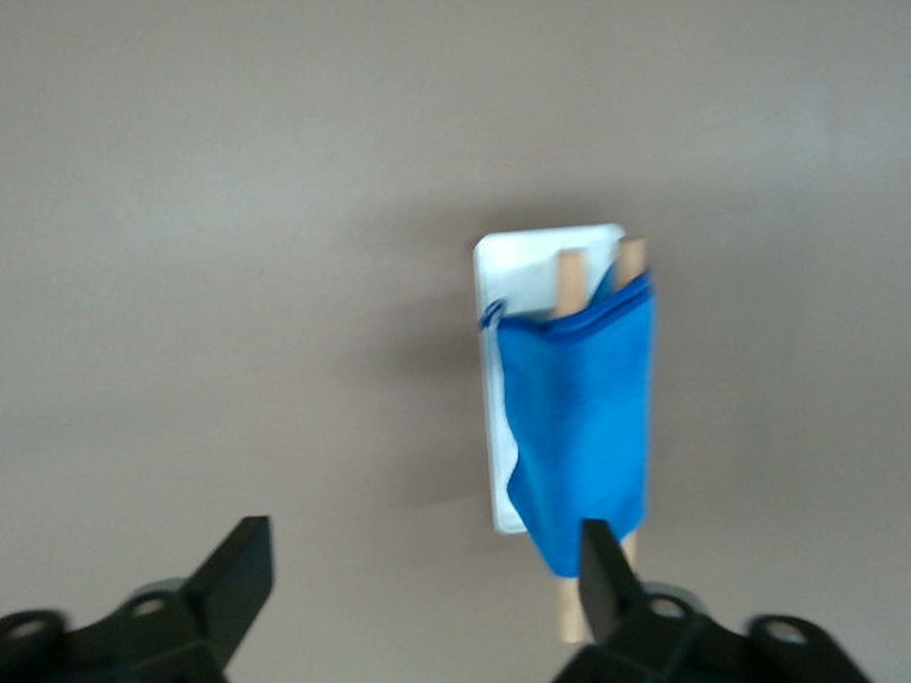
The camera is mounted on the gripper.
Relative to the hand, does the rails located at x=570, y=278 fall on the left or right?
Right.
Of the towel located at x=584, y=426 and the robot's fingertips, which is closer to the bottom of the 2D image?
The robot's fingertips.
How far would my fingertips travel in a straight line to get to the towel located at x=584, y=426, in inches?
About 6.1 inches.
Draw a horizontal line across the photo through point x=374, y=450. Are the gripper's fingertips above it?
No.
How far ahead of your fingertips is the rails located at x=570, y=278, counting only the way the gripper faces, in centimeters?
About 12.2 centimeters.
